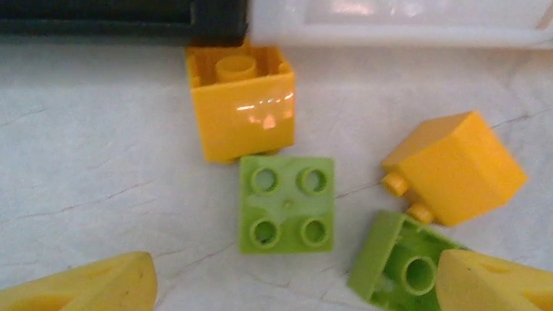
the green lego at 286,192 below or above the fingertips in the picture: above
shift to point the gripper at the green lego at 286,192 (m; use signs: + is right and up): -0.003, 0.005
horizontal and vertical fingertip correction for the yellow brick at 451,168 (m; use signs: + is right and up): 0.054, 0.007
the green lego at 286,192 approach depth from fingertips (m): 0.028
